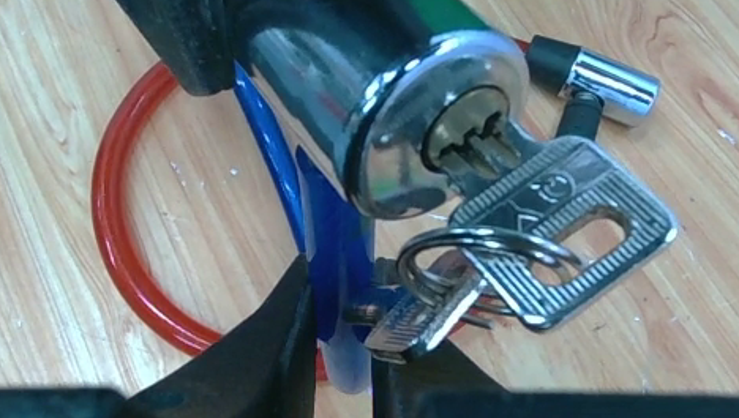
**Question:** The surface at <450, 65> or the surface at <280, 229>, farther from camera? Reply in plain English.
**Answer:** I think the surface at <280, 229>.

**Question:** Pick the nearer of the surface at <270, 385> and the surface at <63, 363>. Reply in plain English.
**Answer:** The surface at <270, 385> is the nearer one.

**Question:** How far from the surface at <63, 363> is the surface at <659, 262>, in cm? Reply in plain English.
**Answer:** Roughly 24.7 centimeters.

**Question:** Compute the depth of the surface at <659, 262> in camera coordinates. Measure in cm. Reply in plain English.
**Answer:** Maybe 29.3 centimeters.

